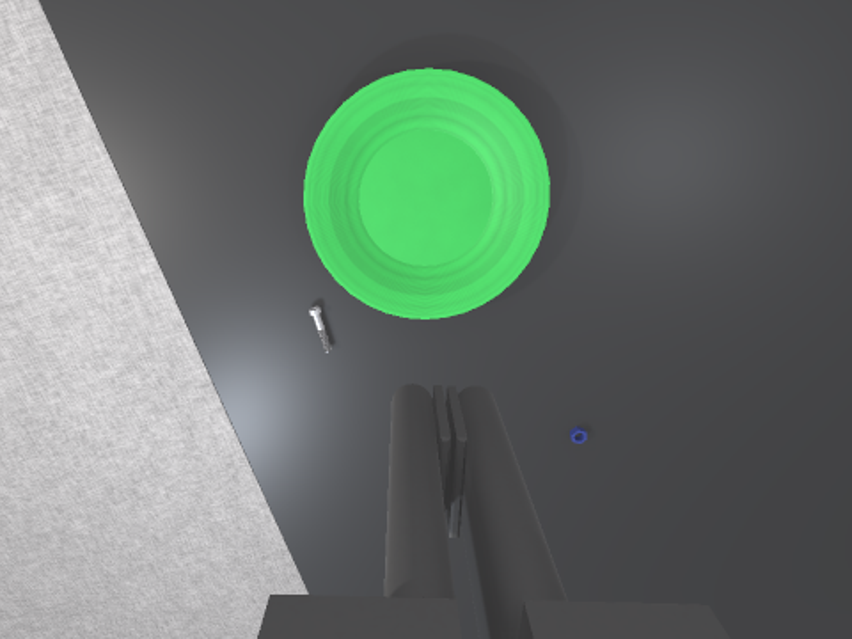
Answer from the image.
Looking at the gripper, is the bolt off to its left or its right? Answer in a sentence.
The side of the gripper that the bolt is on is the left.
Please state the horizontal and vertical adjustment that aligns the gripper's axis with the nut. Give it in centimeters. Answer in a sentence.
Centering the claw on the nut means moving it 15.1 cm right and 19.7 cm down.
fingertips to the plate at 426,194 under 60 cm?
Yes
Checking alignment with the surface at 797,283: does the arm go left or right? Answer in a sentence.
From the hand's current position, the surface at 797,283 is to the right.
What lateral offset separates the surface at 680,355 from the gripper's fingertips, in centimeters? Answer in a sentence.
To be in line with the surface at 680,355, the fingertips should slide 23.0 cm right.
